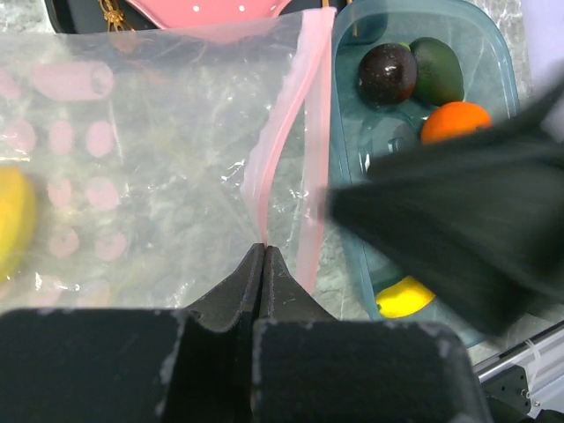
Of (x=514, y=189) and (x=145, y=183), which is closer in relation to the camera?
(x=514, y=189)

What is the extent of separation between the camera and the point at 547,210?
106 millimetres

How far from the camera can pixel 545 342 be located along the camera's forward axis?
20.61 inches

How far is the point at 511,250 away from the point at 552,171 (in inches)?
1.08

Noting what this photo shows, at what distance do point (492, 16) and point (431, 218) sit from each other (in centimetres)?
54.2

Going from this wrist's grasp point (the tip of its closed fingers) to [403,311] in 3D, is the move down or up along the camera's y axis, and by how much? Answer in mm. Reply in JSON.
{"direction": "down", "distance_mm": 77}

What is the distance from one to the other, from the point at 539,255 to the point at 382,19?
37.0cm

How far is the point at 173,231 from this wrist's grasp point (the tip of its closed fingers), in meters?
0.200

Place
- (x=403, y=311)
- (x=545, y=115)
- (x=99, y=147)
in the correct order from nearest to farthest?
(x=545, y=115), (x=99, y=147), (x=403, y=311)

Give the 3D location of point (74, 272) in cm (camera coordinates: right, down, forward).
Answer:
(-17.7, 5.1, 29.4)

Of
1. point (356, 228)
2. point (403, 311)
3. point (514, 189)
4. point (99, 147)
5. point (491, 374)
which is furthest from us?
point (491, 374)

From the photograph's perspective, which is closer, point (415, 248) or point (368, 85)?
point (415, 248)

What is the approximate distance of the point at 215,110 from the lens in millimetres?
343

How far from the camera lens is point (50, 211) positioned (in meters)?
0.289

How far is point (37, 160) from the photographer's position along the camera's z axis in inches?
11.26

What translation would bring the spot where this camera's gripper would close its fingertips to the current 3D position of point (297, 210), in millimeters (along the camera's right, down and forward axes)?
(24, -22, 225)

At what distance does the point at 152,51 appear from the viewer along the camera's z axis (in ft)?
1.051

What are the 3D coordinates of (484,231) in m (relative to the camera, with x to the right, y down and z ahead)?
(0.068, 0.006, 0.115)

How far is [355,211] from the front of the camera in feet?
0.428

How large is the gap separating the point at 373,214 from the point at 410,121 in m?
0.352

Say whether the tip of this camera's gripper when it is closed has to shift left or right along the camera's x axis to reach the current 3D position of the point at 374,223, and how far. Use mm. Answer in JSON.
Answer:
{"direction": "right", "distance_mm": 41}

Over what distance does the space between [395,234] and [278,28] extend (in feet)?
1.025

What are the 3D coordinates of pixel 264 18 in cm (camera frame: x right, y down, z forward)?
(-1.6, -19.9, 34.8)

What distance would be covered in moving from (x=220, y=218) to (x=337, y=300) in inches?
6.38

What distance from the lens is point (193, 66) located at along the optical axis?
1.102 feet

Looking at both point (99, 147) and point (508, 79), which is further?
point (508, 79)

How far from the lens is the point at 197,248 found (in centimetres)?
33.3
